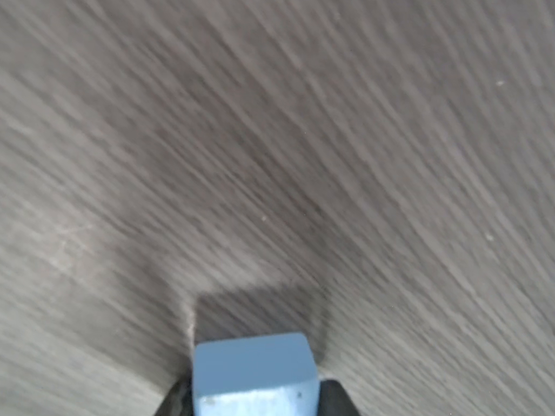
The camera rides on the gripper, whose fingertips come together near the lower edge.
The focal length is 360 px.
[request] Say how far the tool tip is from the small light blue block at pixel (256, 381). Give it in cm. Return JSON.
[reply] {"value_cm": 2.1}
